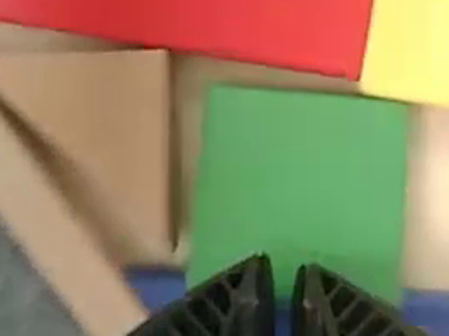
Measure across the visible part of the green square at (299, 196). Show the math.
Actual span: about 3.6 cm
Edge pixels: (197, 190), (403, 203)
Span in pixels = sqrt((403 - 197)^2 + (203 - 190)^2) = 206 px
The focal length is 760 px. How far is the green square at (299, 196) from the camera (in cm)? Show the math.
Depth = focal length * actual span / span in pixels = 760 * 3.6 / 206 = 13.3 cm
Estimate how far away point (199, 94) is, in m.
0.136
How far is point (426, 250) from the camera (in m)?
0.143
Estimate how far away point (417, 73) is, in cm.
13.2
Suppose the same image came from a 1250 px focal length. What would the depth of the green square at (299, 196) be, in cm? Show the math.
Depth = focal length * actual span / span in pixels = 1250 * 3.6 / 206 = 21.8 cm
